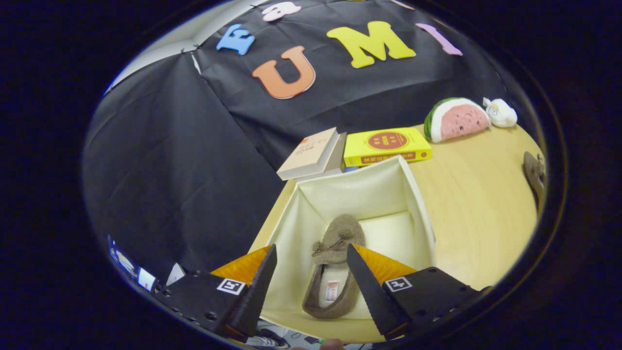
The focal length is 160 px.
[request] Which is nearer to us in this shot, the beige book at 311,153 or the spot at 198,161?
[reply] beige book at 311,153
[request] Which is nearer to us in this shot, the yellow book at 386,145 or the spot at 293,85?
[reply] yellow book at 386,145
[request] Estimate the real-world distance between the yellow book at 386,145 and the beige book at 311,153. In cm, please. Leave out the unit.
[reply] 25
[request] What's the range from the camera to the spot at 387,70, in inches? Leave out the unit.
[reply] 20
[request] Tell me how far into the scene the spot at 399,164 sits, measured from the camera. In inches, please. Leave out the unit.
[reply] 9
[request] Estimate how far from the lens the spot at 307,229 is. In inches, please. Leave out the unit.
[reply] 12
